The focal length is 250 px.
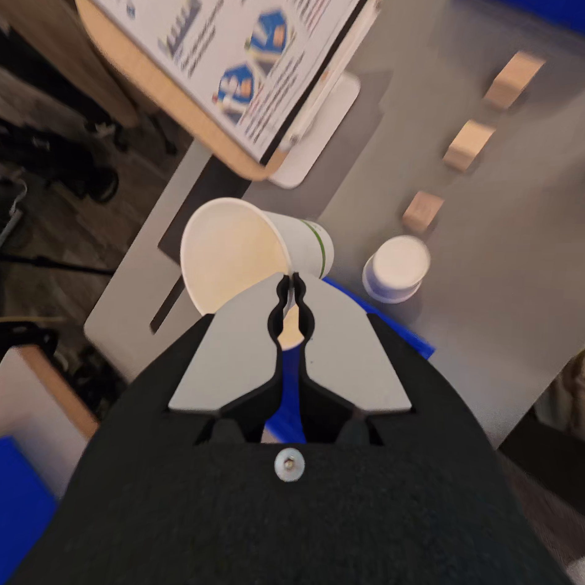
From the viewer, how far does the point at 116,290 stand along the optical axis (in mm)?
569

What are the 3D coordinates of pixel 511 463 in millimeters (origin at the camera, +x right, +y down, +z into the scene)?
(765, 600, 869)

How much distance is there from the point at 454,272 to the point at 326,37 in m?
0.361

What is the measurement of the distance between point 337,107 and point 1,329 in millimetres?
1335

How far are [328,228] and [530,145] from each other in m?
0.318

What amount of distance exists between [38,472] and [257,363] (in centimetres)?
66.5

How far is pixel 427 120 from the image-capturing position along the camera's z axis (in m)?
0.411

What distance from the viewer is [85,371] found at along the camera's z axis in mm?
1230

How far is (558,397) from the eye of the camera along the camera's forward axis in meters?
0.436

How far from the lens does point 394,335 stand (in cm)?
8.5

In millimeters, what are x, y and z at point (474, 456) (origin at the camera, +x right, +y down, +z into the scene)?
(39, 36, 54)

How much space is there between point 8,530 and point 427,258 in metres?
0.712

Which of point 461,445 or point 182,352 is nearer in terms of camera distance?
point 461,445

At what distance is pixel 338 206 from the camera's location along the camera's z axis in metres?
0.443

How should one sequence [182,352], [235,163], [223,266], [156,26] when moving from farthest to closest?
[235,163] → [156,26] → [223,266] → [182,352]

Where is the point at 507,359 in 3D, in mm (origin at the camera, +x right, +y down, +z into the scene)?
(307, 96, 355)

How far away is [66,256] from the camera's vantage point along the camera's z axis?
5.552ft

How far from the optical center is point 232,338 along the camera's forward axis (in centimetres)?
8.4

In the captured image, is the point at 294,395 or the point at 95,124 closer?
the point at 294,395

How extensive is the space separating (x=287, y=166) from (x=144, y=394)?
48.7 cm

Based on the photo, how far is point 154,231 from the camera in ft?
1.815

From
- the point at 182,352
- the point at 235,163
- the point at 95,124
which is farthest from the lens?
the point at 95,124

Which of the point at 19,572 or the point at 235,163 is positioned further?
the point at 235,163
